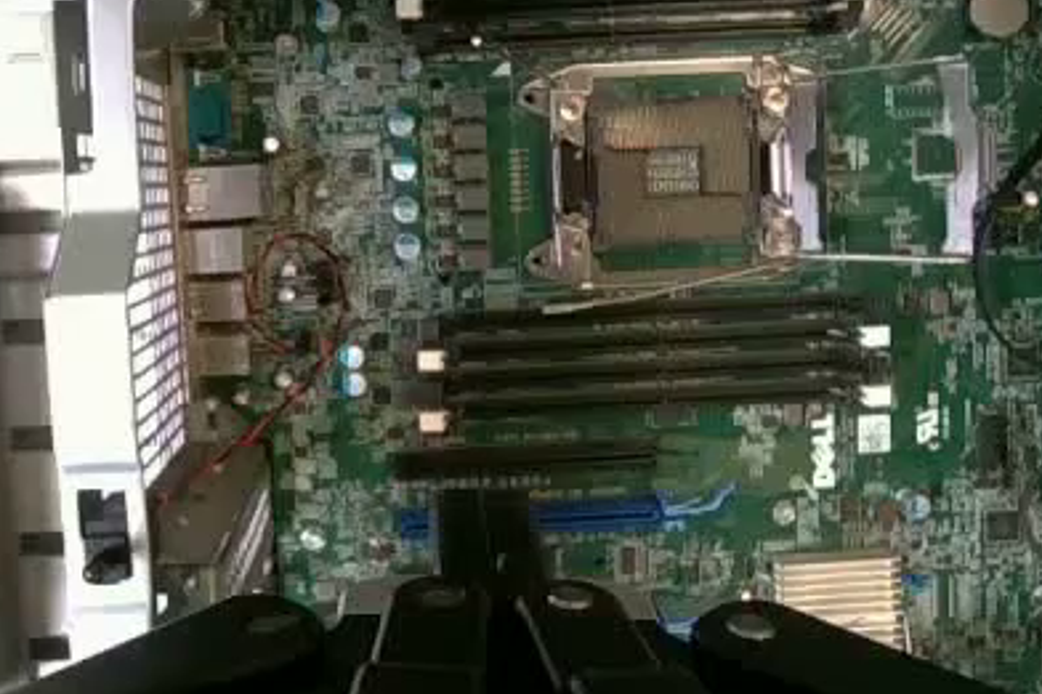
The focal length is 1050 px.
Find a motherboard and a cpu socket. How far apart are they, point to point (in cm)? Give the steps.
Motherboard: at (580, 208), depth ~ 35.5 cm
Cpu socket: at (676, 155), depth ~ 35.5 cm
Gap across the image ~ 3.7 cm
Depth gap = 35.5 - 35.5 = 0.0 cm
Distance = sqrt(gap across the image**2 + depth gap**2) = sqrt(3.7**2 + 0.0**2) = 3.7 cm
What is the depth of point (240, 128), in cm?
35.7
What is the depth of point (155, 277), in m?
0.258
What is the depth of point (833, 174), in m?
0.360
